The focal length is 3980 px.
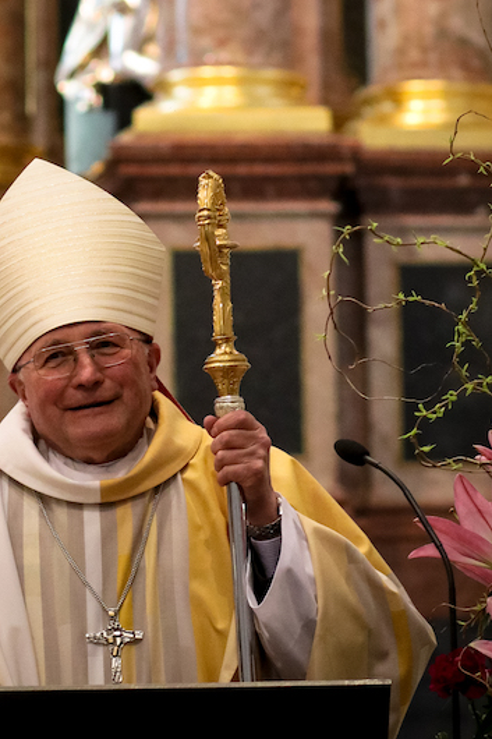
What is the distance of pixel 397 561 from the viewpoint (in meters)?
12.6

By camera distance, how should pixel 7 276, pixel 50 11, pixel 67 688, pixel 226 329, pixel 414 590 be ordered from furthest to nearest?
1. pixel 50 11
2. pixel 414 590
3. pixel 7 276
4. pixel 226 329
5. pixel 67 688

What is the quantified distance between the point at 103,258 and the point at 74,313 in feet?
0.67

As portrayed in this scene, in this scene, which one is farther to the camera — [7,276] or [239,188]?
[239,188]

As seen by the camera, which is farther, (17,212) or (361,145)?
(361,145)

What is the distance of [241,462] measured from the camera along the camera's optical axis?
5.93 meters

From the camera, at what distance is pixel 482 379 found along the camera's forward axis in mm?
4717

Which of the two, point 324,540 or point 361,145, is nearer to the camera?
point 324,540

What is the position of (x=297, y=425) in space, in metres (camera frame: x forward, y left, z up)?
(12.49, -0.16, -0.18)

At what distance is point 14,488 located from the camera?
6.88 meters

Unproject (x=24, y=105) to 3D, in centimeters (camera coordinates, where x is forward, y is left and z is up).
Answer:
(1579, 88, 105)

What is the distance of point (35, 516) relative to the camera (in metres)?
6.84

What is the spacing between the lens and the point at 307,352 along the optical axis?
12.5 metres

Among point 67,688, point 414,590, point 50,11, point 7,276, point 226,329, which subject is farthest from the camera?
point 50,11

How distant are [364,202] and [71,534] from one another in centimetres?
625

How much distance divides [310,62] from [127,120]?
0.99 metres

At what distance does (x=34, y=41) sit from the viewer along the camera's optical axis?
16015 millimetres

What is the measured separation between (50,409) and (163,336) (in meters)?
5.71

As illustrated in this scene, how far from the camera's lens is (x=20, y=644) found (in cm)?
653

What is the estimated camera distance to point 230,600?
6.76 m

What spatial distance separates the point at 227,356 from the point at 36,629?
0.98 meters

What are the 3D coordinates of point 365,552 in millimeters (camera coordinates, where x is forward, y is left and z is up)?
(6632, -199, -304)

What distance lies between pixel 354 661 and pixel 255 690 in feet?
7.05
